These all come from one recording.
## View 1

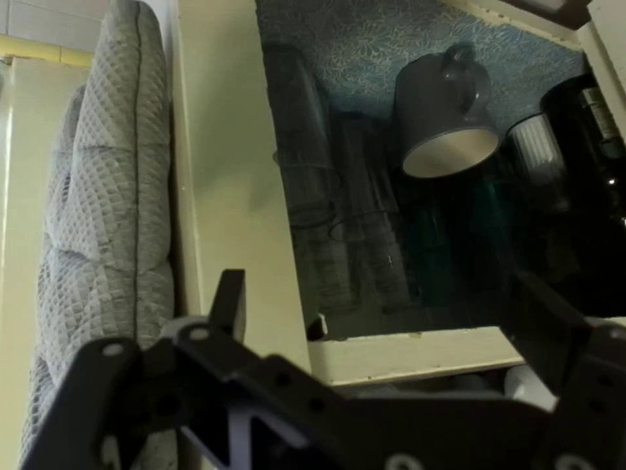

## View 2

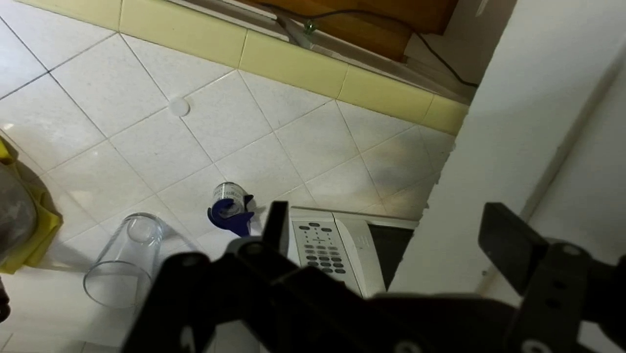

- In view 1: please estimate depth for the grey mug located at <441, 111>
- It's about 0.477m away.
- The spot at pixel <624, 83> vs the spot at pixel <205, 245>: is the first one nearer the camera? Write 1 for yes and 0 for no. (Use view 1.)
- 0
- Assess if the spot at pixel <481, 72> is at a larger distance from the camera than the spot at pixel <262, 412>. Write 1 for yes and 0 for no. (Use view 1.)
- 1
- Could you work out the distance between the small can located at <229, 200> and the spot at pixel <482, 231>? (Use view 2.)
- Looks like 0.442m.
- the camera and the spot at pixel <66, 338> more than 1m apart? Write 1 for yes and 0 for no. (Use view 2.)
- 0
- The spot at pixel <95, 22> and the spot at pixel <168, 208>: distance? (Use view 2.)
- Just about 0.286m.
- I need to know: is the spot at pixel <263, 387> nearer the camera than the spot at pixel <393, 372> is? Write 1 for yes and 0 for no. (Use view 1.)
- 1
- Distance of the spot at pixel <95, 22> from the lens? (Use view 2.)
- Around 0.447m.
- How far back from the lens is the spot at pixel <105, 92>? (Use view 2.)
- Close to 0.490m.
